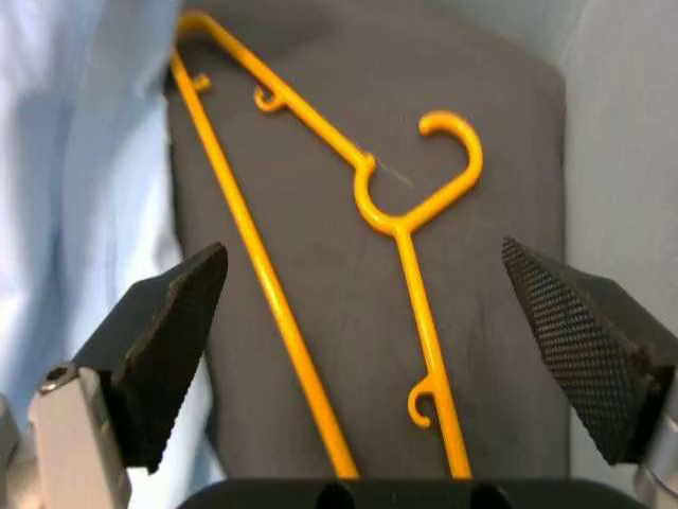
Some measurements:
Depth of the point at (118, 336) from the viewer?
7.7 cm
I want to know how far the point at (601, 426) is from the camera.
8.1 cm
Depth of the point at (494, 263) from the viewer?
27.5 cm
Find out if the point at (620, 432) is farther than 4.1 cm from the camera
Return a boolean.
true
